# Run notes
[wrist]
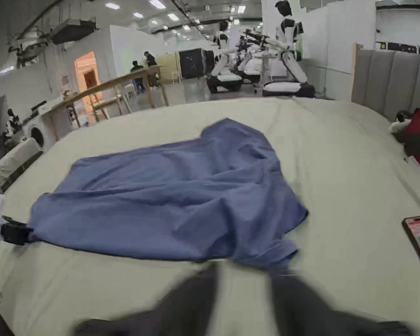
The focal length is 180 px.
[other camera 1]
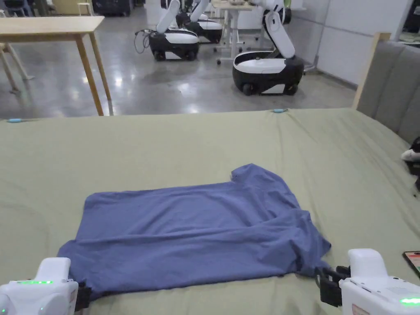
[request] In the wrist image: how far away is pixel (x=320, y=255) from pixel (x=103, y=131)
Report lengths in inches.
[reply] 41 in
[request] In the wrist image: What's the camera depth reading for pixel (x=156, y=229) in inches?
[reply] 10 in
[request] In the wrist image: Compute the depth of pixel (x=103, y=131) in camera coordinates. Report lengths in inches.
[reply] 35 in
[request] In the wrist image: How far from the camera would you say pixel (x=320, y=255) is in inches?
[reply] 7 in
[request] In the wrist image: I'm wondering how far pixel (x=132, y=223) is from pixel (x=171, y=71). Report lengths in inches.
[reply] 315 in
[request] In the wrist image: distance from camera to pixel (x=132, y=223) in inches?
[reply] 11 in
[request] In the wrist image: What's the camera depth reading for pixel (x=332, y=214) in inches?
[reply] 9 in
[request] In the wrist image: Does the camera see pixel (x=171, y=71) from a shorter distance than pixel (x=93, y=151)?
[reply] no
